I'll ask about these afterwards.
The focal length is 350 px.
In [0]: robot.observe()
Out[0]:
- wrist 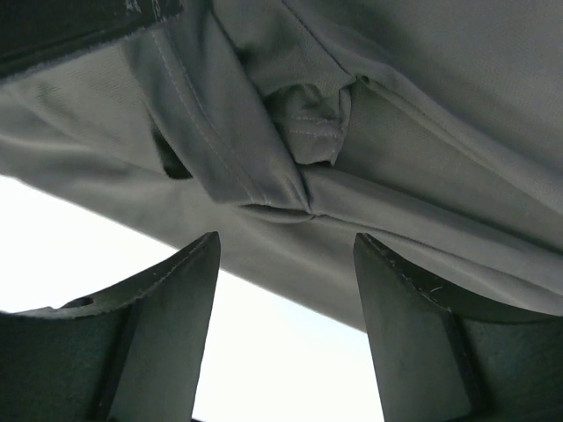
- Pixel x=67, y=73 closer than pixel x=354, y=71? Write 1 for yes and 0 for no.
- 0
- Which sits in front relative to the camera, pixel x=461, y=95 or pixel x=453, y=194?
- Pixel x=461, y=95, I think.
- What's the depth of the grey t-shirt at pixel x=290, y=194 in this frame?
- The camera is 178 mm from the grey t-shirt at pixel x=290, y=194.
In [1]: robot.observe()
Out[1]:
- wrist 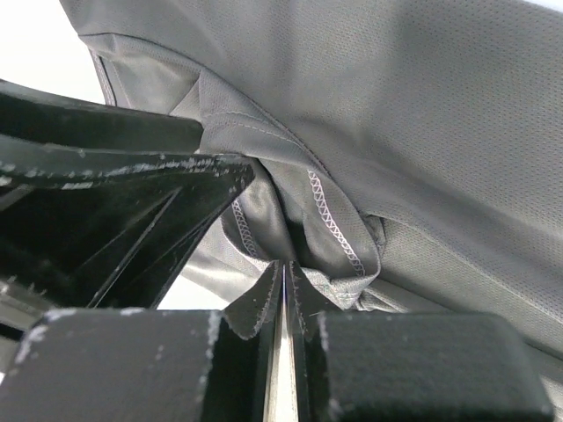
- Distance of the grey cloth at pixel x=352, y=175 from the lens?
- It's about 153 mm away.
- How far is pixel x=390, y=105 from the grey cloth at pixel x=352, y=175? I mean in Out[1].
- roughly 35 mm
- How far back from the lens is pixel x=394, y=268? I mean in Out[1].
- Looks like 169 mm.
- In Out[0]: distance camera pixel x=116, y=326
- Somewhere near 64 mm.
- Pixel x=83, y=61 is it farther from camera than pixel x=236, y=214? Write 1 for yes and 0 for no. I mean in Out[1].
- 1
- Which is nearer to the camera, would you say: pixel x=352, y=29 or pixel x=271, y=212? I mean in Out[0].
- It's pixel x=352, y=29.
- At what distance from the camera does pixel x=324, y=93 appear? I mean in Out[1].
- About 146 mm from the camera.
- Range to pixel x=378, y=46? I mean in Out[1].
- That's 124 mm.
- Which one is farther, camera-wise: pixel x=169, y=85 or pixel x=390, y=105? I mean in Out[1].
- The farther one is pixel x=169, y=85.
